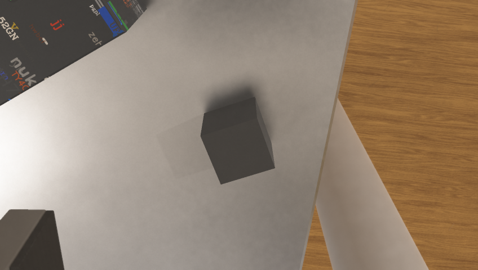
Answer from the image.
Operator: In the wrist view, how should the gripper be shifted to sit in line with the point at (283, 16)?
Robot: The lateral and vertical move bringing the gripper in line with the point at (283, 16) is 0.5 in right and 0.8 in up.
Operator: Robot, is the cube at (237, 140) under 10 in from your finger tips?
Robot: Yep
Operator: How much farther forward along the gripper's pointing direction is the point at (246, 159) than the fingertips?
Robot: Only counting the approach direction, the point at (246, 159) is forward of the fingertip plane by 4.9 in.
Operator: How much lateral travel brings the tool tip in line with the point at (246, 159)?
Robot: The lateral move that lines the hand up with the point at (246, 159) is 0.2 in left.
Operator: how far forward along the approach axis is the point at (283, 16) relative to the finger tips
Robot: Along where the gripper points, the separation between its tips and the point at (283, 16) is 6.0 in.
